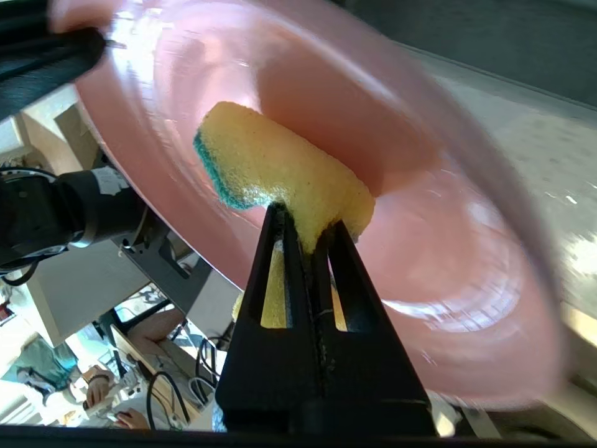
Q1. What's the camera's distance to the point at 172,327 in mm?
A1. 2004

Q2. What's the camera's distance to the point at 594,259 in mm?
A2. 223

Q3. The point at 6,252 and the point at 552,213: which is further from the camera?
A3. point at 6,252

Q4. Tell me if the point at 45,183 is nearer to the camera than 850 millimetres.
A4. Yes

